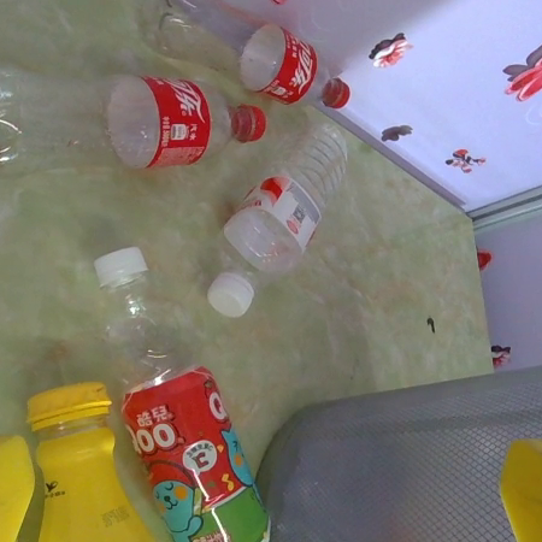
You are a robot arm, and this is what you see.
**If a tape measure were stretched from the red cap seen at 248,121 to the yellow cap seen at 84,399, which way would it unroll in the image, right or left?**
left

**If the robot exchanged the positions of the yellow cap seen at 84,399 and the red cap seen at 248,121, would the red cap seen at 248,121 appear on the left or right of the yellow cap seen at 84,399?**
left

